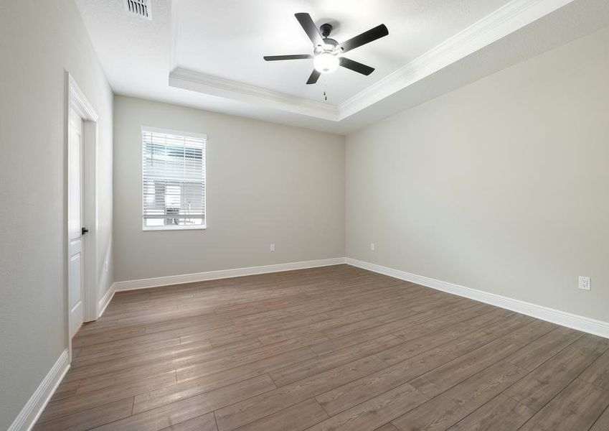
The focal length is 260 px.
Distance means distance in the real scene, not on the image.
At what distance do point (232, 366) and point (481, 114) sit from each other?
388 centimetres

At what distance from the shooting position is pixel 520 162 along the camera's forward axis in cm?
293

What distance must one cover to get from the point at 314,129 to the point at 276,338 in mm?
4033

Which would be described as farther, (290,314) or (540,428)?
(290,314)

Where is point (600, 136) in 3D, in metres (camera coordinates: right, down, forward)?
(2.71, -0.72, 2.39)

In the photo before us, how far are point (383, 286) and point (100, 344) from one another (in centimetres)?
336

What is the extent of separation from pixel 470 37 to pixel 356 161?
2801mm

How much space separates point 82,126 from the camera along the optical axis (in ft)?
8.43

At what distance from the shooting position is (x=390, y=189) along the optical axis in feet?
15.0

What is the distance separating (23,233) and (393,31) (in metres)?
3.39

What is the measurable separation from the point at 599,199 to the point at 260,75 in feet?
12.9

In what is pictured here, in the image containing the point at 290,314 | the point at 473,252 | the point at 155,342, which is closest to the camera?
the point at 155,342

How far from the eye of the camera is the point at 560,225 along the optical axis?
2646 millimetres

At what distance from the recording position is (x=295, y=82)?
12.4ft

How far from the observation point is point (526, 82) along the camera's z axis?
2861mm

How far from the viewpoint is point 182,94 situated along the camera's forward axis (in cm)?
363

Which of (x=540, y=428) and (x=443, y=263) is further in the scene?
(x=443, y=263)

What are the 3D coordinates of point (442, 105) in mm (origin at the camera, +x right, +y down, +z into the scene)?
(1957, -1555, 3713)

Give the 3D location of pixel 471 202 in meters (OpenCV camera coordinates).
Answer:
(2.18, -0.17, 3.41)

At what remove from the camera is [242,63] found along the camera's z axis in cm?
330

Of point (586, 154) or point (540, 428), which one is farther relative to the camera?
point (586, 154)

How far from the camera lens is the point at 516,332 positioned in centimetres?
243

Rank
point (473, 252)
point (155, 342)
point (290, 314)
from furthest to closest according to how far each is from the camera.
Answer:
point (473, 252)
point (290, 314)
point (155, 342)
